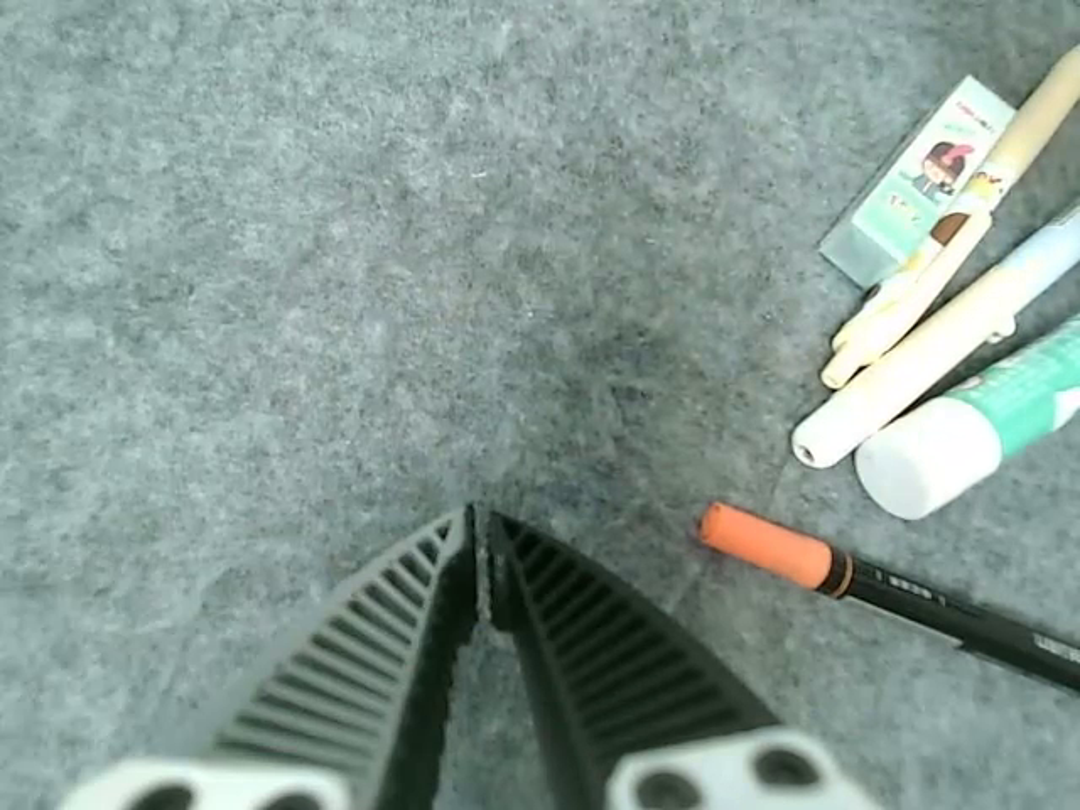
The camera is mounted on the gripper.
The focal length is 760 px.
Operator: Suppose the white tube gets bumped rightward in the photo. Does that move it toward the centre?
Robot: no
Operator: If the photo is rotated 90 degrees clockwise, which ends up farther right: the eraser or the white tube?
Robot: the eraser
